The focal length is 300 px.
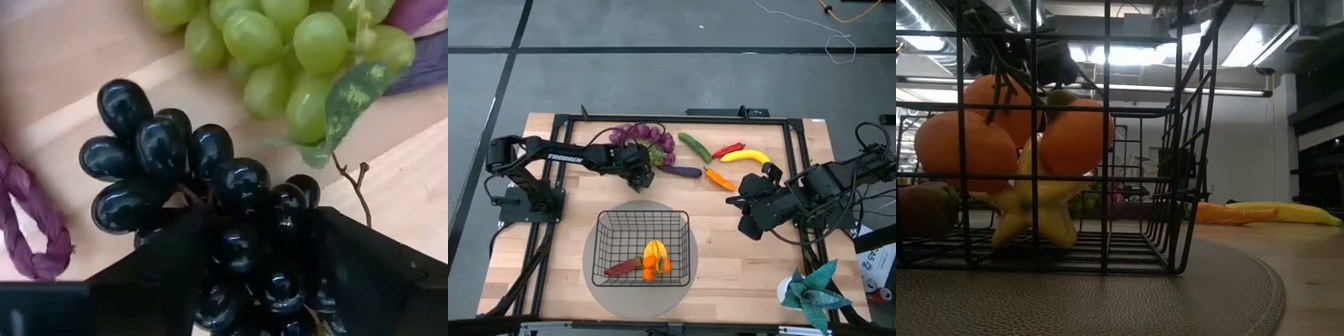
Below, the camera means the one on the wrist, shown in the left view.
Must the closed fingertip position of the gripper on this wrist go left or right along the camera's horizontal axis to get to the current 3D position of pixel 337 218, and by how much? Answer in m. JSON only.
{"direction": "right", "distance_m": 0.023}

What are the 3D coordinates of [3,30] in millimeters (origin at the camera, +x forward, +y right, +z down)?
(159, -115, -72)

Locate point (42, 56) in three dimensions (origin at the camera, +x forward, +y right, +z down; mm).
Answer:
(160, -95, -59)

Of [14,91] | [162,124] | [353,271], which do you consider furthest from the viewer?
[14,91]

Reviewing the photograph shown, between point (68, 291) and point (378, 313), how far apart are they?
61 mm

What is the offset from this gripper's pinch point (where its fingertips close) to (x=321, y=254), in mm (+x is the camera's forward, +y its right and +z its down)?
(-18, 17, 7)

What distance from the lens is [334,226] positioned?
85mm

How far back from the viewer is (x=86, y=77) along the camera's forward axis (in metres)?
0.161

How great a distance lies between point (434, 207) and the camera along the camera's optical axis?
0.567 ft

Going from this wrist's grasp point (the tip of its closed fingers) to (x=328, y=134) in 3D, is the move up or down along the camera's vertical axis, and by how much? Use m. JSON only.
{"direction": "up", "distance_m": 0.031}

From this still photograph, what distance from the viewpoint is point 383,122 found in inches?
6.82

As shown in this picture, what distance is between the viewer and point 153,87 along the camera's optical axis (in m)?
0.163

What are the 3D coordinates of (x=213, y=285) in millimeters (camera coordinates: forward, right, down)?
(97, -3, 38)

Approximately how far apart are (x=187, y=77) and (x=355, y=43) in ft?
0.296

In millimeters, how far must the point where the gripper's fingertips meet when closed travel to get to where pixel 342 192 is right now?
81

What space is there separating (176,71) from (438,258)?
184 mm

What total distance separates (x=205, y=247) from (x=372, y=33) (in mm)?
95

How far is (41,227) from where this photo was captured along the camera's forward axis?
5.57 inches

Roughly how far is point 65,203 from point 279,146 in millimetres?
116

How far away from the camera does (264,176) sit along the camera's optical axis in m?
0.104

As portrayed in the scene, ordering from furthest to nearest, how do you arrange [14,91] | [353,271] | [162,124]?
1. [14,91]
2. [162,124]
3. [353,271]

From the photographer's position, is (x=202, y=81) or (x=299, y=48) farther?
(x=202, y=81)

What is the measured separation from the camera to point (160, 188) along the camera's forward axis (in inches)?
4.33

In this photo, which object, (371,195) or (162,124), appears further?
(371,195)

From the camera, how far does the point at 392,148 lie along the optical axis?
173 millimetres

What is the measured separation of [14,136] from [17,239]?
5.3 cm

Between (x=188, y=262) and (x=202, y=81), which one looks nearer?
(x=188, y=262)
